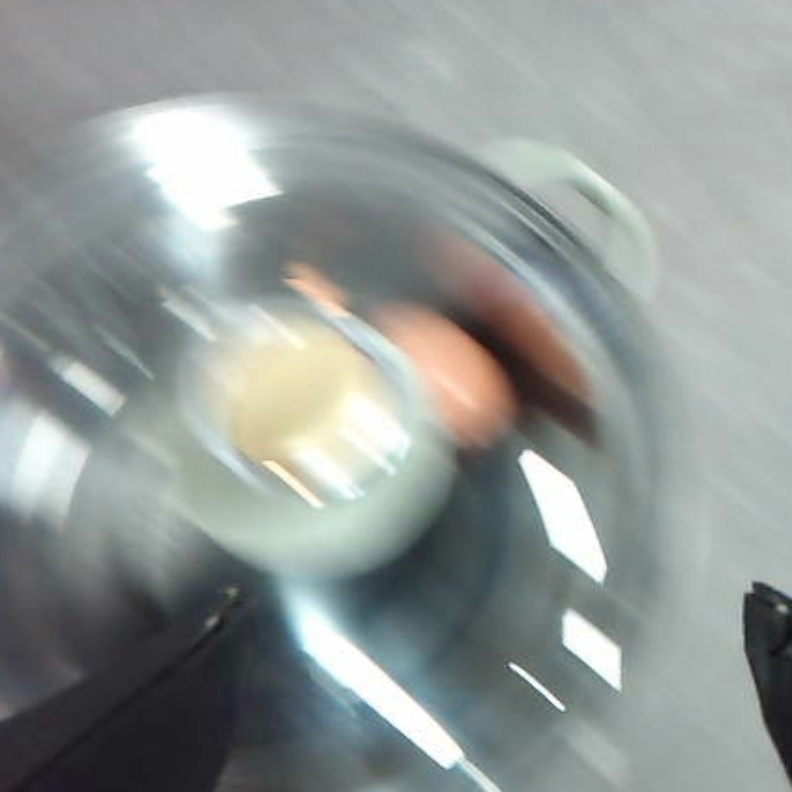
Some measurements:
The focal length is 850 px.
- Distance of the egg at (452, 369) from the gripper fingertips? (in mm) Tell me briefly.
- roughly 195 millimeters
